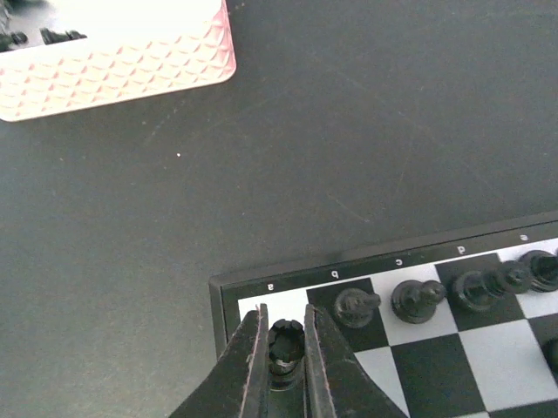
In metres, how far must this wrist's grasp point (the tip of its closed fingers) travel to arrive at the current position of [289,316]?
0.065

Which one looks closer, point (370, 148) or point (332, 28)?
point (370, 148)

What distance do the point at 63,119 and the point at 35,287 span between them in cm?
11.4

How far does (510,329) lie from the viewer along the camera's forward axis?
150 mm

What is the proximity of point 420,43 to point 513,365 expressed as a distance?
0.675 ft

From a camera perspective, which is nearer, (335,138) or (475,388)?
(475,388)

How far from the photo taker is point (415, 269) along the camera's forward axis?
16.3 cm

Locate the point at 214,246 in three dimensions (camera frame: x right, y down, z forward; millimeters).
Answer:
(-33, 20, 189)

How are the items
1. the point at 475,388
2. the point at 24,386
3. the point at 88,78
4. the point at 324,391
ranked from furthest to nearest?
the point at 88,78, the point at 24,386, the point at 475,388, the point at 324,391

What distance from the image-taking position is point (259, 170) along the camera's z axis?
0.677 ft

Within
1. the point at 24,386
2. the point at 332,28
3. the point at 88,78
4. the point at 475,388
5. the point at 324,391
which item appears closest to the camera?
the point at 324,391

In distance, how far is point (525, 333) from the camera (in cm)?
14.9

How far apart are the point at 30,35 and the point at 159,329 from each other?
0.826ft

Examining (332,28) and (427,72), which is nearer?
(427,72)

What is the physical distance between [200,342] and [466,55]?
249 mm

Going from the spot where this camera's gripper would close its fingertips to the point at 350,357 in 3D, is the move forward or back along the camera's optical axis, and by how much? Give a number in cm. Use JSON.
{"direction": "back", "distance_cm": 3.1}

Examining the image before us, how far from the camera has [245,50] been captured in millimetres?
245

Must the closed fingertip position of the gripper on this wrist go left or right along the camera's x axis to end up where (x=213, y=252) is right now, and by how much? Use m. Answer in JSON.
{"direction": "left", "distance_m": 0.037}

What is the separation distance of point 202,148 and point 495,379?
0.192 m

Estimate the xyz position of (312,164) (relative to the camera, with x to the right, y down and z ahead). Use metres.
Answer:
(0.022, -0.028, 0.206)

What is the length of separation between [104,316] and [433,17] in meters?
0.293

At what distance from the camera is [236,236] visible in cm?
19.1

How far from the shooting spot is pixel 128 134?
22.2cm

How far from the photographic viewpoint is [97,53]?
19.5 centimetres

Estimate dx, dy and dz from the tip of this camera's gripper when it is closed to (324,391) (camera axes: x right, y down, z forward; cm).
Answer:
(0.5, -0.3, -3.9)

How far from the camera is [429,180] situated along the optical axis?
0.197 meters

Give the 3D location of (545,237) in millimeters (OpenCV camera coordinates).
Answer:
(132, 13, 164)
